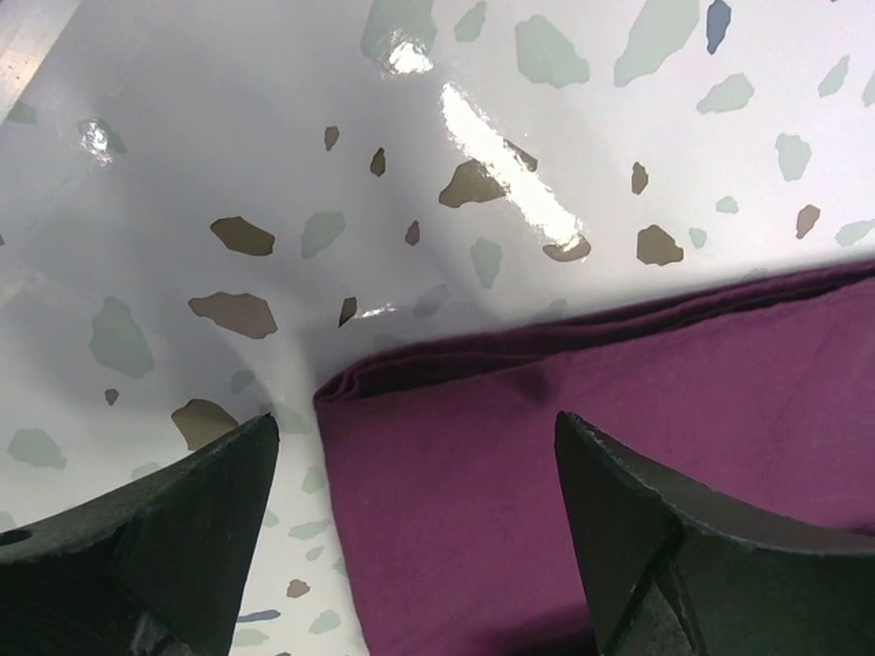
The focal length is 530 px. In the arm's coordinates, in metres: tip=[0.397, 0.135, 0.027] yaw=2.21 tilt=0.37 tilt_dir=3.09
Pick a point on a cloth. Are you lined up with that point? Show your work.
Cloth: at (740, 386)
Spot straight below the gripper: (409, 397)
Gap right in the image ≈ 0.122 m
Gap up in the image ≈ -0.018 m, ignoring height (the point only appears above the landing spot because of the viewpoint)
Image right, in the arm's axes = (cos(yaw), sin(yaw)) = (cos(2.21), sin(2.21)) = (-0.597, 0.803)
Image up, in the arm's axes = (-sin(yaw), cos(yaw)) = (-0.803, -0.597)
Move = gap right × image right + gap up × image up = 0.122 × (-0.597, 0.803) + (-0.018) × (-0.803, -0.597) = (-0.058, 0.109) m
New position = tip + move = (0.397, 0.135) + (-0.058, 0.109) = (0.339, 0.244) m
Length of the move = √((-0.058)² + 0.109²) = 0.123 m
Lined up (within 0.02 m)? 0.123 ≥ 0.02, so no
